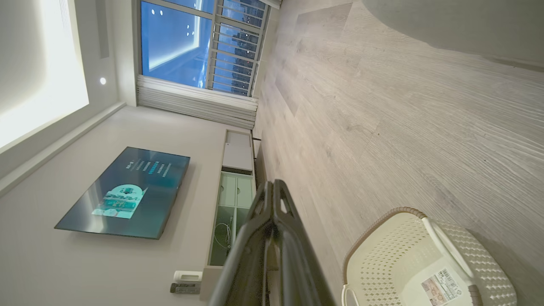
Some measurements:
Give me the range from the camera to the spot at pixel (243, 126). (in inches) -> 154.8
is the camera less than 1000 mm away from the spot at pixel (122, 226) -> No.
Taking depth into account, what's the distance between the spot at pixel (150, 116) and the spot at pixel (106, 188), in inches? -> 78.4
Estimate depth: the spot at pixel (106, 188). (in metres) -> 1.867
